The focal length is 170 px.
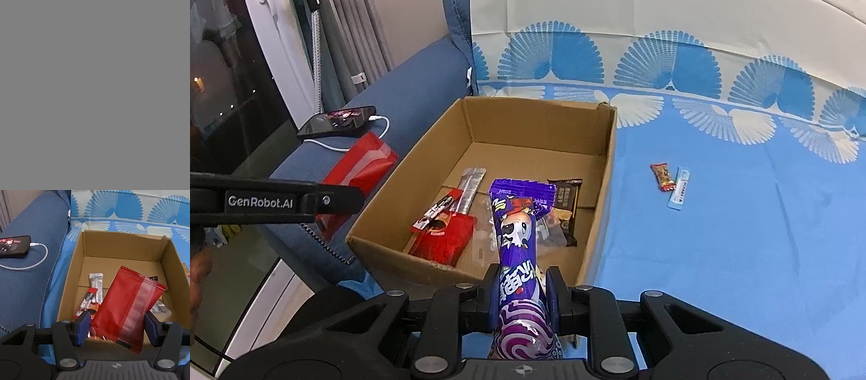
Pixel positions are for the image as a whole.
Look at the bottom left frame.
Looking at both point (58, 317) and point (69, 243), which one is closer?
point (58, 317)

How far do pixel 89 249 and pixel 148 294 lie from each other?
1.354 feet

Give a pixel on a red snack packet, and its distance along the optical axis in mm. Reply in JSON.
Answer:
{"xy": [129, 306], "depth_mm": 149}

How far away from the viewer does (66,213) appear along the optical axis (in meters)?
0.648

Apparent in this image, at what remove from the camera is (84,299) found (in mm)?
422

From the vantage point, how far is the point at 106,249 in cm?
53.2

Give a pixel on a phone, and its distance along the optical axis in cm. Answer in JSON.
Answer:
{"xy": [3, 247], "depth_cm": 37.5}

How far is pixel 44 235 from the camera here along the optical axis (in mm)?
479

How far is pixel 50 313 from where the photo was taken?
17.22 inches

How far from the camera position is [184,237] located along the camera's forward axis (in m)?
0.677

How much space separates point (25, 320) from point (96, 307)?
17.6cm

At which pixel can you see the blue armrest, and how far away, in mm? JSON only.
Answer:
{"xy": [10, 286], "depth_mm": 332}

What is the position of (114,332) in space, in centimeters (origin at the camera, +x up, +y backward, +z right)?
(-4.2, -14.2, 1.6)

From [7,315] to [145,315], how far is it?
27.3 centimetres

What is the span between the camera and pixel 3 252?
362 mm

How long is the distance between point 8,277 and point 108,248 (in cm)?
32.2

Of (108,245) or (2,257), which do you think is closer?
(2,257)

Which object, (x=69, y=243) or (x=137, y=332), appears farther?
(x=69, y=243)

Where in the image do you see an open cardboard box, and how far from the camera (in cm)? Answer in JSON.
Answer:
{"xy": [181, 281], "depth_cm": 38.6}

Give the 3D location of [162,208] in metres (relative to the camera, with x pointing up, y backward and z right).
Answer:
(0.360, -0.670, 0.309)

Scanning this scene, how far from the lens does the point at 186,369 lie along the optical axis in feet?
0.171
